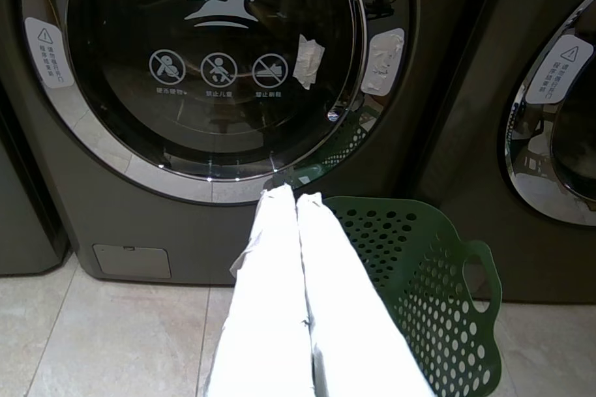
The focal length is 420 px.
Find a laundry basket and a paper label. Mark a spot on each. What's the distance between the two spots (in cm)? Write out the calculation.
Laundry basket: pixel (413, 253), depth: about 84.4 cm
Paper label: pixel (45, 40), depth: about 56.5 cm
Gap across the image: about 67.3 cm
Depth gap = 84.4 - 56.5 = 27.9 cm
Straight-line distance = sqrt(gap across the image^2 + depth gap^2) = sqrt(67.3^2 + 27.9^2) = 72.9 cm
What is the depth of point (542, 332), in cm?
100.3
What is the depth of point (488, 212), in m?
0.800
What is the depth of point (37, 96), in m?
0.630
